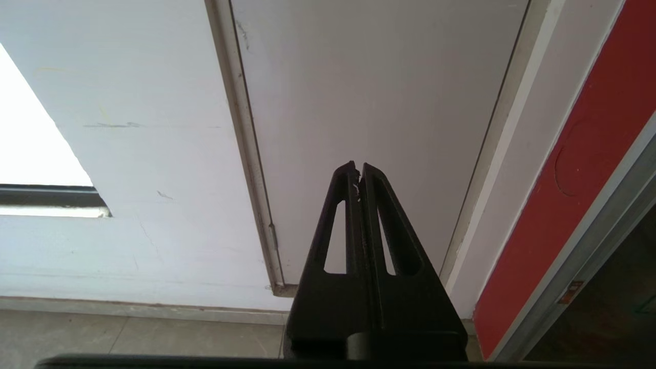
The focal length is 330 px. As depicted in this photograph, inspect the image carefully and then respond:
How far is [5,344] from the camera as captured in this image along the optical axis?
1.138m

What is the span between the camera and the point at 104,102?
0.661 metres

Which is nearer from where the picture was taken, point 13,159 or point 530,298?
point 530,298

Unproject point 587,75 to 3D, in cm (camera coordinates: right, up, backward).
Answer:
(43.6, 18.9, -55.7)

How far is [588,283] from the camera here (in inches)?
25.48

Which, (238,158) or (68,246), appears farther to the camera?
(68,246)

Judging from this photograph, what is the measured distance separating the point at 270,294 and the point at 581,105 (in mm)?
946

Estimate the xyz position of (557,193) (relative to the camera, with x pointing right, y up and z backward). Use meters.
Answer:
(0.436, -0.014, -0.629)

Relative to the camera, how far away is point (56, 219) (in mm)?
919

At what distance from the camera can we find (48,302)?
1231 millimetres

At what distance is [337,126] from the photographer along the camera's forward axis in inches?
27.37

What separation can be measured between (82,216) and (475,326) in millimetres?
1173

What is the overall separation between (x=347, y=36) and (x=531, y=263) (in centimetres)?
60.5

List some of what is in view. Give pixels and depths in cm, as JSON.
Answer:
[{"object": "tiled floor", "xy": [127, 339], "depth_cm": 114.4}]

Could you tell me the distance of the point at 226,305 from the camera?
1.147 meters

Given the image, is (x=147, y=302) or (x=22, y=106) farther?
(x=147, y=302)

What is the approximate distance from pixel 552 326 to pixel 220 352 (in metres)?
0.959

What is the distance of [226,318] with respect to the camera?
1156mm
